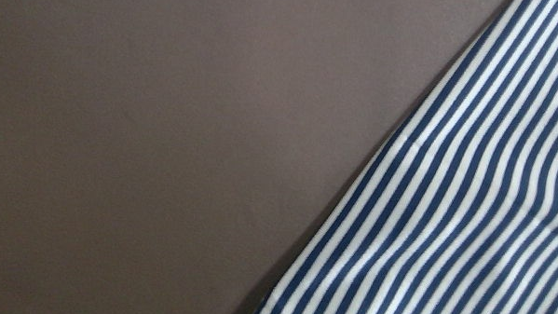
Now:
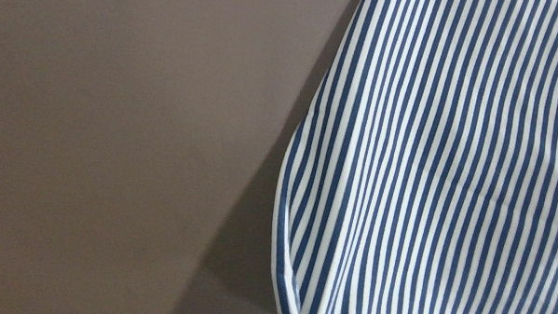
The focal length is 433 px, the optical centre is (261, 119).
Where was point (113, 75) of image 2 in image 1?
[164, 100]
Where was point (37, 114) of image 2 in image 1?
[69, 132]
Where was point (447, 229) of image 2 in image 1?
out of view
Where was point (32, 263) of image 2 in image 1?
out of view
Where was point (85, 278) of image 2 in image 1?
out of view
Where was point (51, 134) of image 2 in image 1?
[80, 159]
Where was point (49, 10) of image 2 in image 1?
[105, 12]
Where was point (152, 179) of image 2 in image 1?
[189, 235]
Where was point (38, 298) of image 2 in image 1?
out of view
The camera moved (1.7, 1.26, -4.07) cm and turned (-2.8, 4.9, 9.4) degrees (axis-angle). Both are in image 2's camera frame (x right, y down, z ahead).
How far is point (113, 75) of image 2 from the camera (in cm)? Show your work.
Same point in image 1: (164, 100)
Lens distortion: small
With the camera's turn undone = (164, 100) rotated by (2.8, -4.9, -9.4) degrees = (120, 98)
Parallax in y = 98 − 75 = 23 px
Pixels from centre = 98 − 119 = -21 px
Depth = (focal length × move down − pixels from centre × move ahead) / parallax = (433 × 1.26 − (-21) × (-4.07)) / 23 = (545.58 − 85.47) / 23 = 460.11 / 23 = 20.0 cm
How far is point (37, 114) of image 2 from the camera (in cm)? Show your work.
Same point in image 1: (69, 132)
Lens distortion: small
With the camera's turn undone = (69, 132) rotated by (2.8, -4.9, -9.4) degrees = (27, 147)
Parallax in y = 147 − 114 = 33 px
Pixels from centre = 147 − 119 = 28 px
Depth = (focal length × move down − pixels from centre × move ahead) / parallax = (433 × 1.26 − 28 × (-4.07)) / 33 = (545.58 − (-113.96)) / 33 = 659.54 / 33 = 20.0 cm
